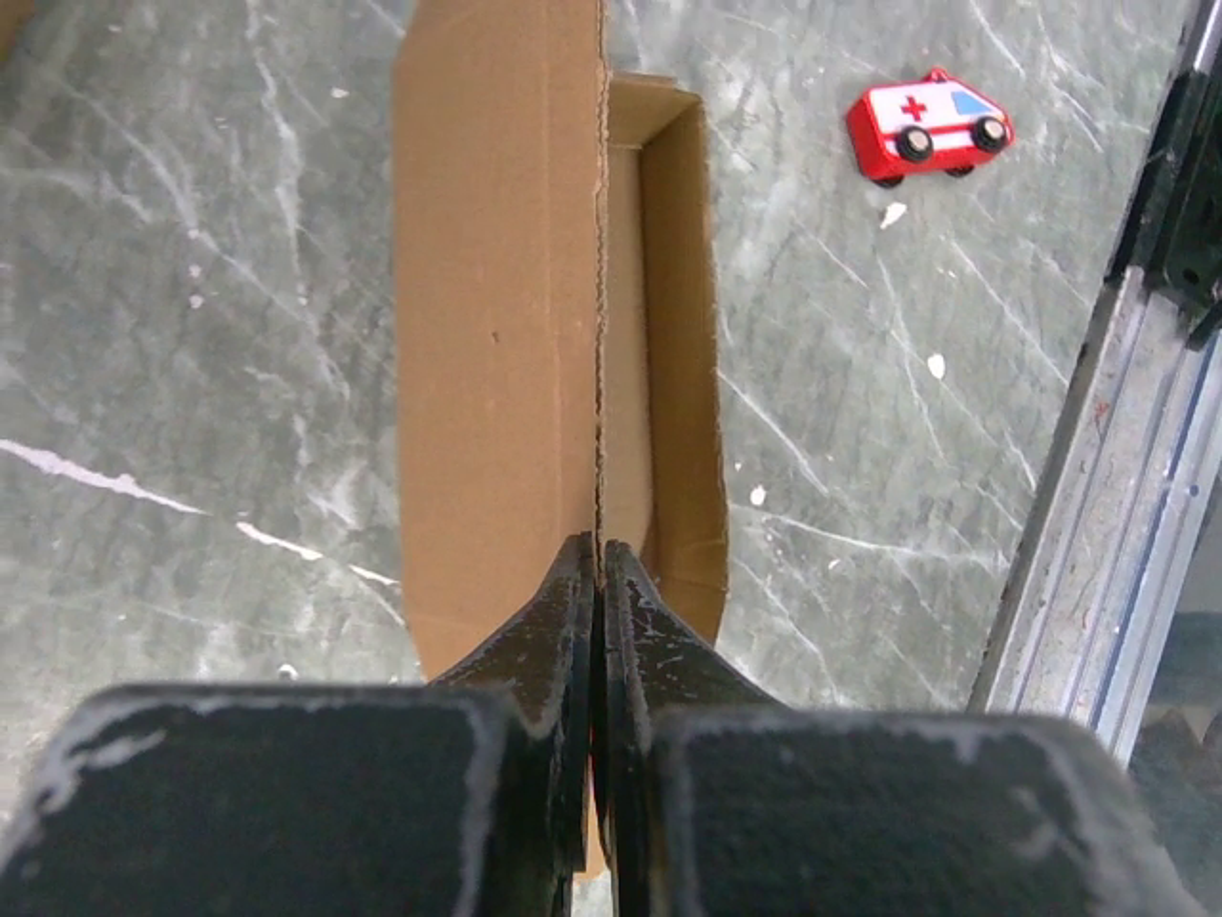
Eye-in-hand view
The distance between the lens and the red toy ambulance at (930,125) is 32 centimetres.
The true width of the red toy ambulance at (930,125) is 4 centimetres.
